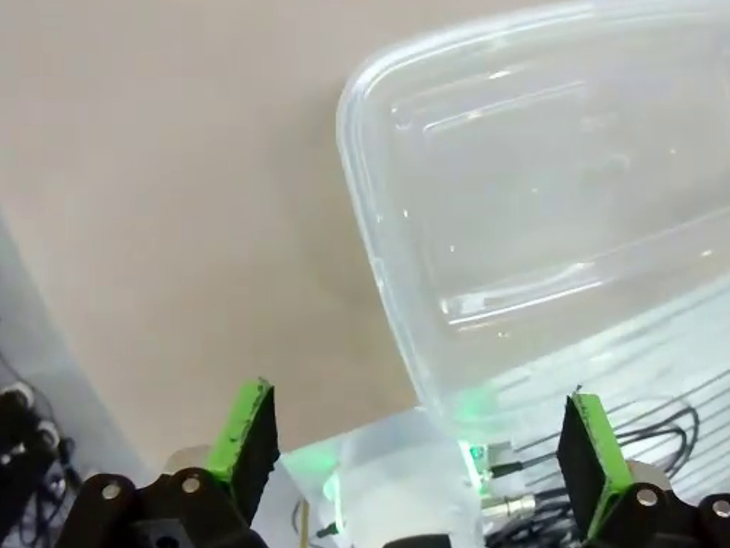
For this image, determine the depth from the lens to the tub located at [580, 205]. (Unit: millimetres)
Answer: 336 mm
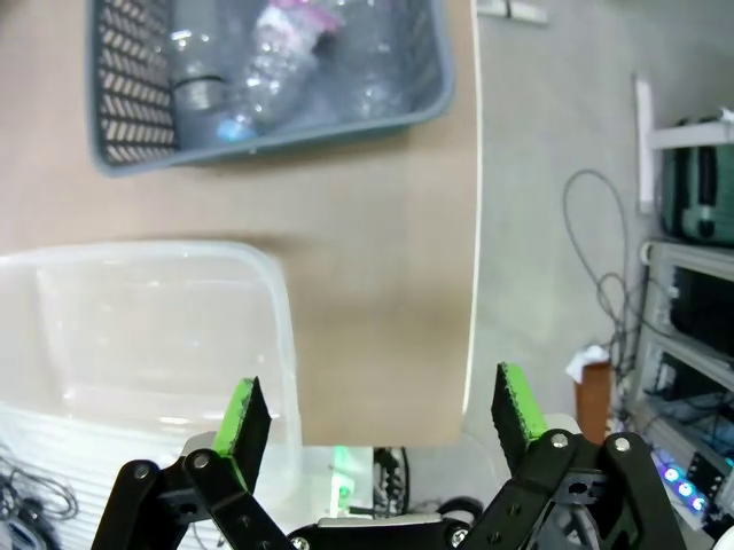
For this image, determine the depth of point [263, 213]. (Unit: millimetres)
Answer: 345 mm
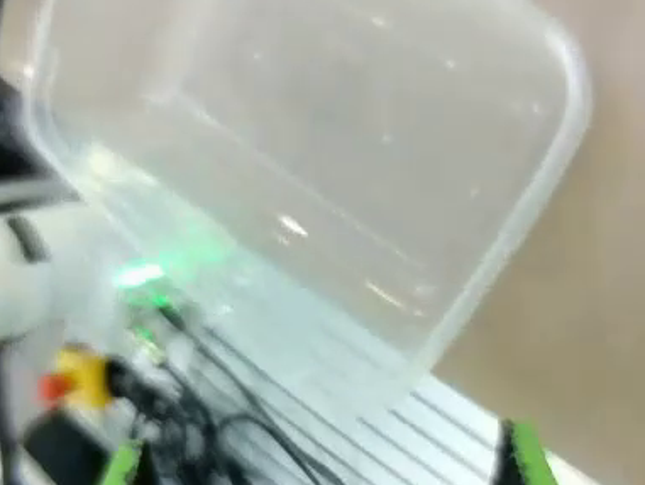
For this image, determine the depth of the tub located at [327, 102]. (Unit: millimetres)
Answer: 382 mm
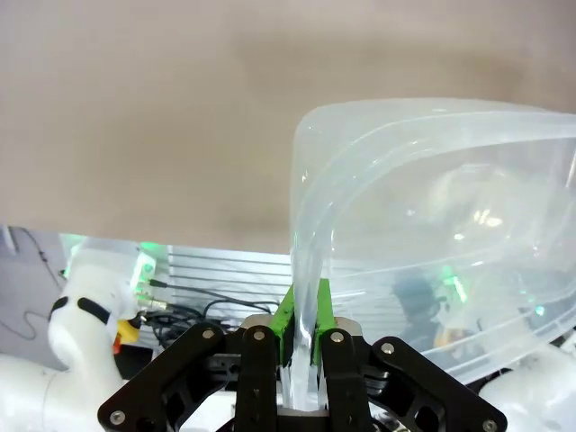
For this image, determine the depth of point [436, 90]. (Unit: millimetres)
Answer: 332 mm
